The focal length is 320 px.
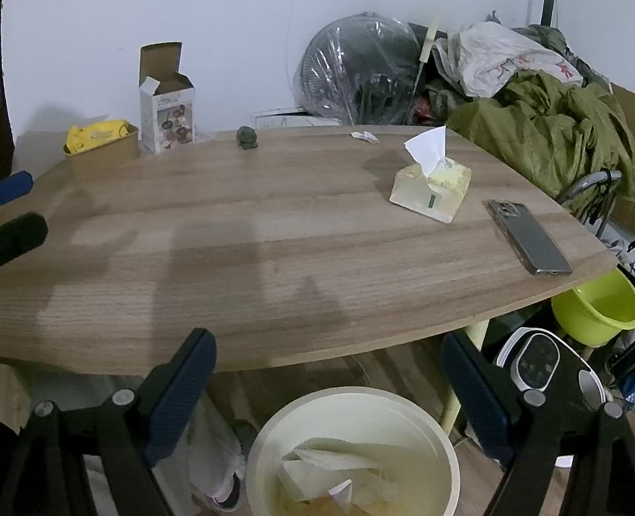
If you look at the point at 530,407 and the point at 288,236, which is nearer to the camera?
the point at 530,407

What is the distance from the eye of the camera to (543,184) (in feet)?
1.92

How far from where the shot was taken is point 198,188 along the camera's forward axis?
456 millimetres

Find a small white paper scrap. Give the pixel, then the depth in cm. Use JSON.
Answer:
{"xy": [364, 136], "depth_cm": 66.0}

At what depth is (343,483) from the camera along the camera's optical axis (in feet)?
1.09

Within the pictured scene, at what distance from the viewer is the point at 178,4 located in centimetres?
59.6

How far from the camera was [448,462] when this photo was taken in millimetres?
291

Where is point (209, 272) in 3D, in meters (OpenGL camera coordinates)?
(-0.115, -0.016, -0.317)

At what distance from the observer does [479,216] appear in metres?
0.43

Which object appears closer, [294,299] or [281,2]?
[294,299]

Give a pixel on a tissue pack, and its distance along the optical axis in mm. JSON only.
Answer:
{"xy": [431, 186], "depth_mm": 393}

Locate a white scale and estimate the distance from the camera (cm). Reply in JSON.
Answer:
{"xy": [545, 363], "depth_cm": 63.4}

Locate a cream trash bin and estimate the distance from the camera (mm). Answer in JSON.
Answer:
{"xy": [440, 445], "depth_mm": 314}

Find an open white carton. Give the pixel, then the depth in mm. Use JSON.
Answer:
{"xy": [167, 107], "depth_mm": 518}

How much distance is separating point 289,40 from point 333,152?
20.96 inches

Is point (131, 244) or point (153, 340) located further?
point (131, 244)

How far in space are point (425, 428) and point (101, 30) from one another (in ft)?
3.67

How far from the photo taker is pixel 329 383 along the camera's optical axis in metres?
0.95

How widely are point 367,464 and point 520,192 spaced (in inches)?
21.79

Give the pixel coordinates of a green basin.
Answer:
(596, 307)

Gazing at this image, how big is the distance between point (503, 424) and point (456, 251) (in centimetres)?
32.8

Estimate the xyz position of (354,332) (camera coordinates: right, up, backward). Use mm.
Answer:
(32, -66, -273)

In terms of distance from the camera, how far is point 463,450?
784 mm
